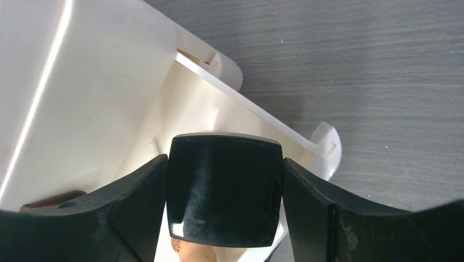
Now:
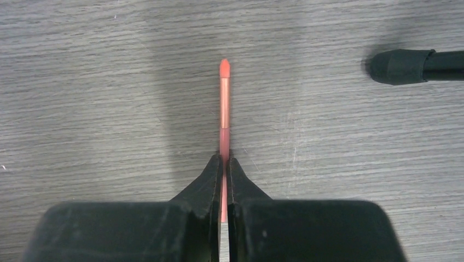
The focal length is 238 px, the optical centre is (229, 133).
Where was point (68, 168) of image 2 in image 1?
[318, 40]
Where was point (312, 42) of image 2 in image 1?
out of view
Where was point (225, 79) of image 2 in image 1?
out of view
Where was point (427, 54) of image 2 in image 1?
out of view
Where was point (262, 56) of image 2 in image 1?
out of view
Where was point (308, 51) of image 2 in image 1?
out of view
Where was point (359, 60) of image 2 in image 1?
out of view
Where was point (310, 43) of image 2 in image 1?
out of view
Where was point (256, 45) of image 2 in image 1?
out of view
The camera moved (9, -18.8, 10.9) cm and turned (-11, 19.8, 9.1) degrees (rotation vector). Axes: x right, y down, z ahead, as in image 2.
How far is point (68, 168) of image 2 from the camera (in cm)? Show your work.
Match in image 1: (318, 40)
Lens distortion: small
Corrected for the turn = (318, 40) rotated by (11, -19.8, -9.1) degrees = (217, -18)
Parallax in y = -18 − 168 = -186 px
Pixels from centre = -18 − 133 = -151 px
Depth = (focal length × move down − pixels from centre × move ahead) / parallax = (238 × (-18.8) − (-151) × 10.9) / (-186) = (-4474.4 − (-1645.9)) / (-186) = -2828.5 / (-186) = 15.2 cm
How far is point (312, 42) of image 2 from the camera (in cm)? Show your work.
Match in image 1: out of view, so can't triangulate
Estimated depth ≈ 13.2 cm
